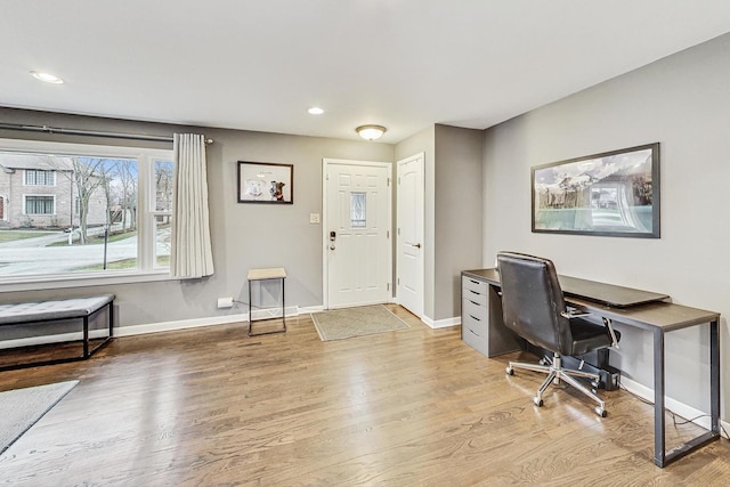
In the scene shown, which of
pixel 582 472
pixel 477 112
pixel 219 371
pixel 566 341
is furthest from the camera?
pixel 477 112

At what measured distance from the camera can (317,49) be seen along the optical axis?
2049 millimetres

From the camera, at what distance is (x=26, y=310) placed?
2.80 m

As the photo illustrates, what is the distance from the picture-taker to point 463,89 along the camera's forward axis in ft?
8.70

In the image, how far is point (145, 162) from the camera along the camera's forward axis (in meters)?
3.51

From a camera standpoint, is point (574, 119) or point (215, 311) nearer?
point (574, 119)

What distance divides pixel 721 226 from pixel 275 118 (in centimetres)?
365

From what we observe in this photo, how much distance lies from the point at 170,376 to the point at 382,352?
181 cm

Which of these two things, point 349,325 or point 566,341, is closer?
point 566,341

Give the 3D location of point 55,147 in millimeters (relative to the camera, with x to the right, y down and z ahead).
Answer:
(-3122, -966, 3189)

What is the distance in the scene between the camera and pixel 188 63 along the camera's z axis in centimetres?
223

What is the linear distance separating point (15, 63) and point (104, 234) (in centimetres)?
173

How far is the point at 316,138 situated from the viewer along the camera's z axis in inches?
164

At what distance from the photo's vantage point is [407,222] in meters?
4.21

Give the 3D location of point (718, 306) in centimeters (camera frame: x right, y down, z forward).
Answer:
(212, 38, 190)

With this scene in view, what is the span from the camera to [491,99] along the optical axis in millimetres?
2879

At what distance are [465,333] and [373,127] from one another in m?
2.46

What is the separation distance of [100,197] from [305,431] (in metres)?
3.34

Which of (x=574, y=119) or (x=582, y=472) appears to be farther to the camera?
(x=574, y=119)

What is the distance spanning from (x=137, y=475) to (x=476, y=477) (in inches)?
66.4

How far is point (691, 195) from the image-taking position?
2012 mm

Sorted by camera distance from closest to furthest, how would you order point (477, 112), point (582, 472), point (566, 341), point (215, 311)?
point (582, 472), point (566, 341), point (477, 112), point (215, 311)

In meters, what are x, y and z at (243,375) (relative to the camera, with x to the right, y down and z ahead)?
(-1.00, 1.08, 2.59)
